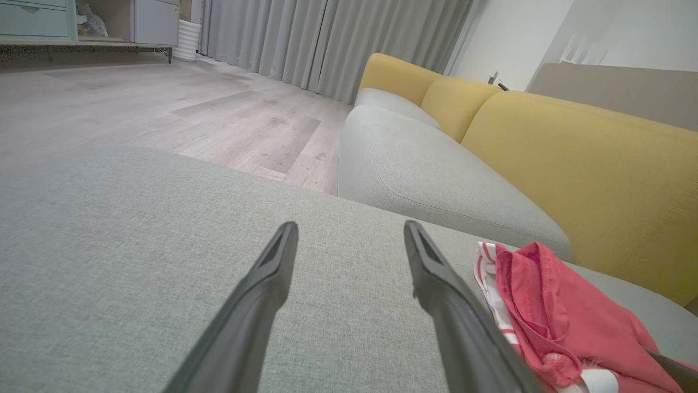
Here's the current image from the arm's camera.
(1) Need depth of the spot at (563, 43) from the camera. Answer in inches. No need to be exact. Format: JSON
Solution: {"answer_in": 58}
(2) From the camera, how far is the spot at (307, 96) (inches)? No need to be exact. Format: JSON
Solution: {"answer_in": 119}
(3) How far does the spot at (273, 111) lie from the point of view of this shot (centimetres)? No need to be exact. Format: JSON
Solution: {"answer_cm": 206}
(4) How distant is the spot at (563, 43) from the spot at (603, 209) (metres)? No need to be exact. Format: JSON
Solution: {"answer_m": 1.39}
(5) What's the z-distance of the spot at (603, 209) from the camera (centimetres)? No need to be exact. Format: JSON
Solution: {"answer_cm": 65}
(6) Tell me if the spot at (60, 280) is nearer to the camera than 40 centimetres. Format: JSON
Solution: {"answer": true}
